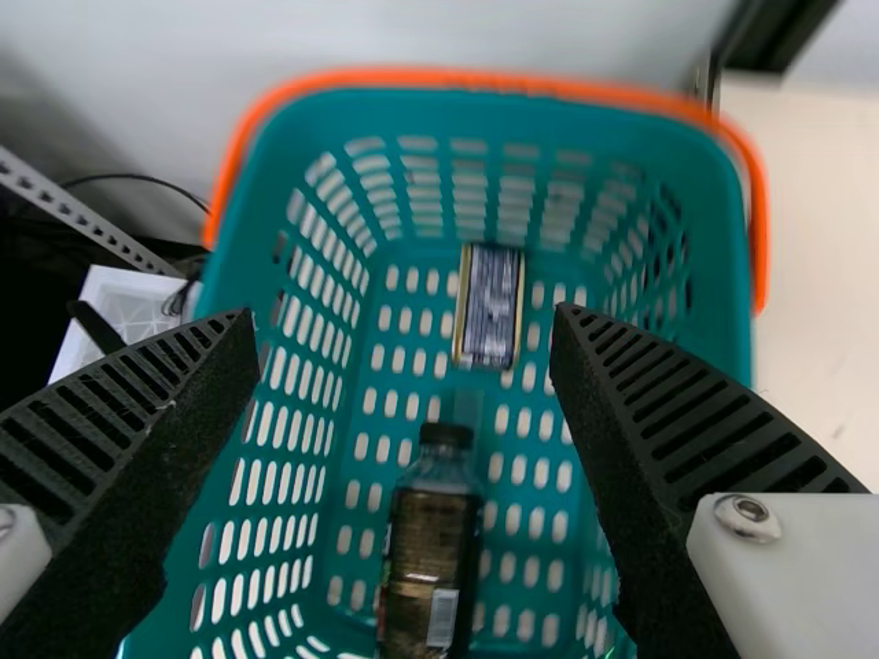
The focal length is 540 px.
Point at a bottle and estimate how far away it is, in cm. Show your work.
Location: (431, 548)
Edge pixels: (385, 538), (480, 547)
Apparent span = sqrt((480 - 385)**2 + (547 - 538)**2) = 95 px
True span ~ 6.0 cm
Depth = focal length * true span / apparent span = 540 * 6.0 / 95 = 34.1 cm
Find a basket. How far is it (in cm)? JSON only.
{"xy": [361, 175], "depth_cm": 38.8}
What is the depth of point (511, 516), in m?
0.399
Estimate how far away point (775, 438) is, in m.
0.085
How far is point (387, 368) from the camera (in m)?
0.439
